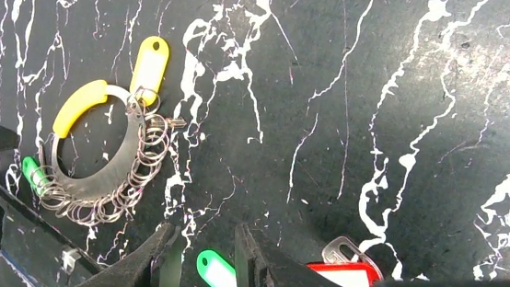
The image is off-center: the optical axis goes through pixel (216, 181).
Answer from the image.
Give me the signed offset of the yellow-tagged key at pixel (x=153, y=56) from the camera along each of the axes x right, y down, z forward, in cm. (-4.3, -8.6, 24.8)
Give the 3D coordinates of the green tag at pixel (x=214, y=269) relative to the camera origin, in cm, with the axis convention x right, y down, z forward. (-0.1, 5.9, 24.3)
